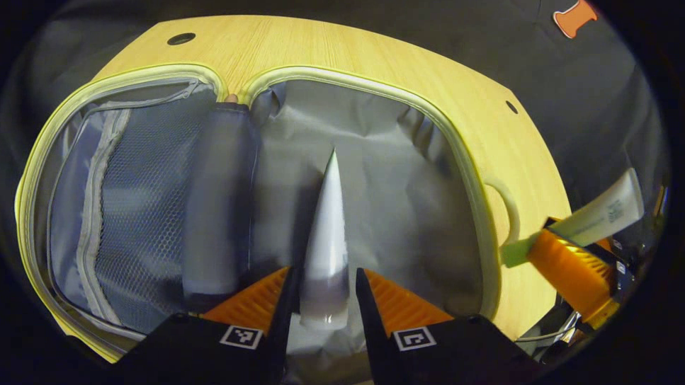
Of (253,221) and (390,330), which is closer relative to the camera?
(390,330)

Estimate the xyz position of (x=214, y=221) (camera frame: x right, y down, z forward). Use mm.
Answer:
(-75, 21, 119)

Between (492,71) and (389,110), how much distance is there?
1.966 feet

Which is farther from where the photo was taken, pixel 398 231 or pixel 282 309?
pixel 398 231

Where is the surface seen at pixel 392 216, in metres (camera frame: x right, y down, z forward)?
(0.050, 0.027, 0.221)

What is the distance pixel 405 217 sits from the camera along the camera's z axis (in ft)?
0.735

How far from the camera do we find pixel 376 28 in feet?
1.287

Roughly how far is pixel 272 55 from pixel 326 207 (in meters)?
0.290

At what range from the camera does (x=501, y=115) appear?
0.448m

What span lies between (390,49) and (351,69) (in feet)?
0.513

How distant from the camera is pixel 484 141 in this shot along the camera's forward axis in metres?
0.366

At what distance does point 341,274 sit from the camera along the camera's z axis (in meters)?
0.139

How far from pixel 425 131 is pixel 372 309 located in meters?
0.214

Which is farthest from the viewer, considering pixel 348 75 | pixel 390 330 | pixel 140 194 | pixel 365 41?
pixel 365 41

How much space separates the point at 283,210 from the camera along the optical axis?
18.9 centimetres

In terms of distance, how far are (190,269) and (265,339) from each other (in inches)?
2.85

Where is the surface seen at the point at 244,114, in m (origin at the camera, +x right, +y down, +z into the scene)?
(-0.075, -0.067, 0.151)

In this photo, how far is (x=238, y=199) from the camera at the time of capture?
13.9 cm

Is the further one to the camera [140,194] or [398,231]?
[398,231]

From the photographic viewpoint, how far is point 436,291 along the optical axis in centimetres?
19.4

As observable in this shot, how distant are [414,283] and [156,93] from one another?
1.109ft

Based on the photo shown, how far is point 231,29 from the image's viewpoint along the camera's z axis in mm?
271

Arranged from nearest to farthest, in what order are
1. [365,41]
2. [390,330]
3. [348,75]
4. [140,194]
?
[390,330] → [140,194] → [348,75] → [365,41]
